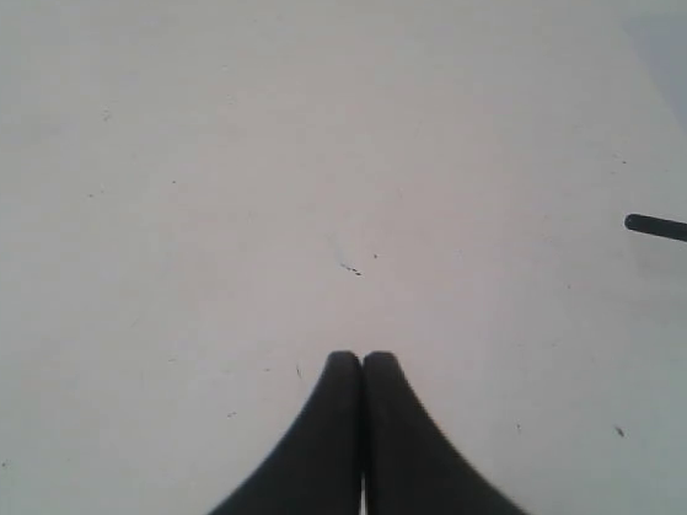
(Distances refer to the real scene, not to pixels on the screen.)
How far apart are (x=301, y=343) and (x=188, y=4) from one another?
445mm

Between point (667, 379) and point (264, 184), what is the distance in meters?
0.24

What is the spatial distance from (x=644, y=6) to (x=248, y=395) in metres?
0.51

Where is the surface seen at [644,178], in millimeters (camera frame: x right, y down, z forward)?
(176, -46, 352)

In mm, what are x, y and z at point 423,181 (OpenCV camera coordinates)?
(49, -46, 365)

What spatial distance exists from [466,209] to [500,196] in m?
0.02

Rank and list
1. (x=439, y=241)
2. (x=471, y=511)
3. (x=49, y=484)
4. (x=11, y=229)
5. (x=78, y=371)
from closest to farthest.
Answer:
1. (x=471, y=511)
2. (x=49, y=484)
3. (x=78, y=371)
4. (x=439, y=241)
5. (x=11, y=229)

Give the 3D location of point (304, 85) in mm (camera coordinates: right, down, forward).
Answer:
(-30, -132, 460)

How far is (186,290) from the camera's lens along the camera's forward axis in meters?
0.31

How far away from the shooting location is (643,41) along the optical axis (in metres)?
0.49

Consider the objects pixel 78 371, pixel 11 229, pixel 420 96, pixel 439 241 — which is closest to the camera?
pixel 78 371

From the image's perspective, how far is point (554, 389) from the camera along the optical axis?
25.8 cm

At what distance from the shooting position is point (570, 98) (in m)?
0.42

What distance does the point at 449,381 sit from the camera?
0.866 feet

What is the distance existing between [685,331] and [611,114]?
183 mm

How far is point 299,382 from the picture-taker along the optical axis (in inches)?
10.58

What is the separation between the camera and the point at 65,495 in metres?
0.24

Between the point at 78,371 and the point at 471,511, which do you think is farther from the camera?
the point at 78,371

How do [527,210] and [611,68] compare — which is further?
[611,68]

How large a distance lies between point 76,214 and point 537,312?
0.27m

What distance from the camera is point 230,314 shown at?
299 millimetres

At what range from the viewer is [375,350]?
110 millimetres

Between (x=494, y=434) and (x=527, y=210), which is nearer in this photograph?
(x=494, y=434)
